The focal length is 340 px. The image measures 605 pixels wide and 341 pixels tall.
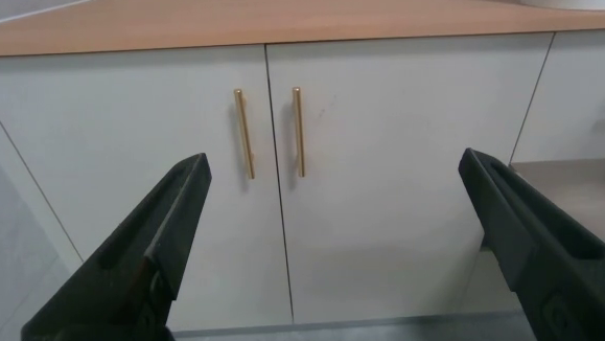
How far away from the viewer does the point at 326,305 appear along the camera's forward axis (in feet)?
2.54

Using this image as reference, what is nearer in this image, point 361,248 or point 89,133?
point 89,133

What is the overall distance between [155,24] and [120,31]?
0.173 feet

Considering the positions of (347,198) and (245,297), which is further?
(245,297)

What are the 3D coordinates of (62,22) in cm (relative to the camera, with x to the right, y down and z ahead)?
(-34.8, -21.4, 50.4)

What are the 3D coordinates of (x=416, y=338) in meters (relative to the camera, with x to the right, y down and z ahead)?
(0.292, 0.432, 0.858)

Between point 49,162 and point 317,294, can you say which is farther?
point 317,294

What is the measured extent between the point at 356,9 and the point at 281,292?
568 mm

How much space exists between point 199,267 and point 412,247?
1.398 ft

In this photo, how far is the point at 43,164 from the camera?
1.748 feet

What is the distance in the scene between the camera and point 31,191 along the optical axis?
0.56 m

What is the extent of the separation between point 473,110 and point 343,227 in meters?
0.30

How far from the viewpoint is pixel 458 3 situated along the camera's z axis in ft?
1.93

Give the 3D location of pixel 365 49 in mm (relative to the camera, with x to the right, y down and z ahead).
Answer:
(84, -161, 460)

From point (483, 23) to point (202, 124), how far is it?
0.41 meters

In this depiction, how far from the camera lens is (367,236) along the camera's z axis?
2.151 ft

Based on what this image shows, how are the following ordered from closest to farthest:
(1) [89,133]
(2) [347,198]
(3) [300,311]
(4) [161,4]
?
(1) [89,133] → (2) [347,198] → (4) [161,4] → (3) [300,311]

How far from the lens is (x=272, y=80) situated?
1.564 feet

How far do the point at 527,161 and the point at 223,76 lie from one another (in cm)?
52.4

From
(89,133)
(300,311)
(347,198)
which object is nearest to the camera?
(89,133)

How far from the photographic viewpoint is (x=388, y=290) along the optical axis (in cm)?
75.4

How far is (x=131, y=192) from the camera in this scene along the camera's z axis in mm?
568

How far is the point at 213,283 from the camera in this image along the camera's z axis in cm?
70.5
